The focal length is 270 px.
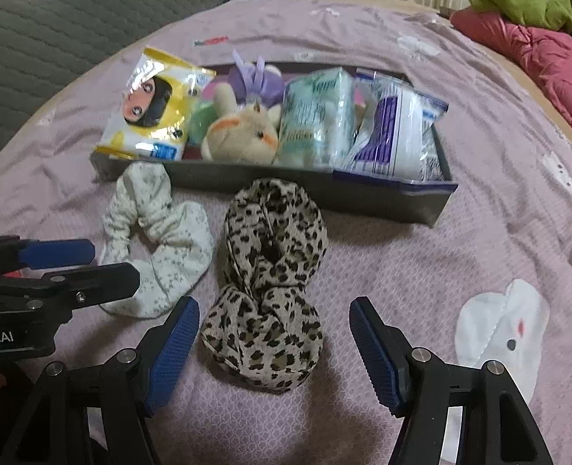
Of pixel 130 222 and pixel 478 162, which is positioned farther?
pixel 478 162

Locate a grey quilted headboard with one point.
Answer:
(61, 3)

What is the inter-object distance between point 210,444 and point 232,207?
0.135 metres

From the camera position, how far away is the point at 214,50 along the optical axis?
1.353 ft

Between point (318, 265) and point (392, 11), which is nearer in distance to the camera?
point (318, 265)

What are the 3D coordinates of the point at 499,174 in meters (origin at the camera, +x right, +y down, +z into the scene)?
(0.215, -0.057, 0.206)

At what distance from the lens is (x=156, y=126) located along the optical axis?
19.4cm

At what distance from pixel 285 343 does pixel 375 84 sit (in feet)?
0.572

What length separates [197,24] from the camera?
55.1 centimetres

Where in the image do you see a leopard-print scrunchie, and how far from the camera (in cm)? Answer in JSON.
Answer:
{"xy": [270, 280], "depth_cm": 13.6}

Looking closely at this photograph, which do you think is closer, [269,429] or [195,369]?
[269,429]

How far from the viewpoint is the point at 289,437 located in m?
0.106

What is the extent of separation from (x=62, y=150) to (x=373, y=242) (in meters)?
0.411

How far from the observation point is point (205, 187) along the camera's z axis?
191 millimetres

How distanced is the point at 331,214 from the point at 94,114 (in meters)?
0.377

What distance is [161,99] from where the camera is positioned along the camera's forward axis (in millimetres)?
194

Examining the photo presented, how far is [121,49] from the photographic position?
55.6 cm

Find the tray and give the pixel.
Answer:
(396, 196)

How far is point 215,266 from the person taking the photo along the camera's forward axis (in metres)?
0.169

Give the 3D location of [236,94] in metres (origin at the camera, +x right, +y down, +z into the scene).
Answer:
(-0.037, -0.105, 0.185)
